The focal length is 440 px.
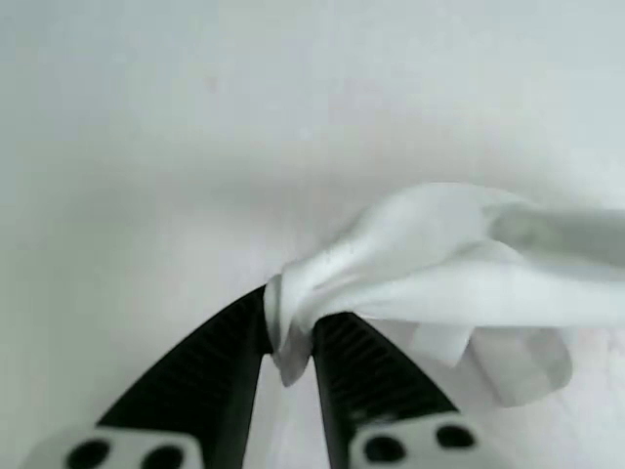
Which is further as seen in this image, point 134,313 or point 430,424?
point 134,313

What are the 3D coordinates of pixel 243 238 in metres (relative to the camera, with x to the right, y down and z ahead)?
(-0.057, 0.004, 0.366)

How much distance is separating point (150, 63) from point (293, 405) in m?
0.334

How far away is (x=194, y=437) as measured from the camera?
0.260 feet

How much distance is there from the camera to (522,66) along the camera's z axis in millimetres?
384

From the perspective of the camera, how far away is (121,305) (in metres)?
0.360

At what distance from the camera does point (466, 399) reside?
1.030ft

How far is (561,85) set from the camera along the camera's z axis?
14.78 inches

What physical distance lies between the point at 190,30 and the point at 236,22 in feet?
0.149

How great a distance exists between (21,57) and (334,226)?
361 millimetres

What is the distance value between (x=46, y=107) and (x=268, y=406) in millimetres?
343

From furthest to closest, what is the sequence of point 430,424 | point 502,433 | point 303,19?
point 303,19 > point 502,433 > point 430,424

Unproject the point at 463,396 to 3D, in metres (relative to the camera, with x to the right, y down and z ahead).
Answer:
(0.107, 0.115, 0.314)

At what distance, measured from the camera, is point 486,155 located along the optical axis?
36.4 centimetres

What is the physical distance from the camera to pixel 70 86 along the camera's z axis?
0.424 m

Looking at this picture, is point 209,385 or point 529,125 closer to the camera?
point 209,385

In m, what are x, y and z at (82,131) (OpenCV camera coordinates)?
(-0.212, -0.094, 0.409)

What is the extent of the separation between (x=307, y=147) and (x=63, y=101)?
0.785 feet

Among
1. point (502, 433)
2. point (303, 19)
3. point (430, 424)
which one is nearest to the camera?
point (430, 424)

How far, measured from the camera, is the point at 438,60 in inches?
15.52

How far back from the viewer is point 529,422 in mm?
309

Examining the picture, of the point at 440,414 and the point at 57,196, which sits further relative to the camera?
the point at 57,196

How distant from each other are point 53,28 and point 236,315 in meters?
0.466
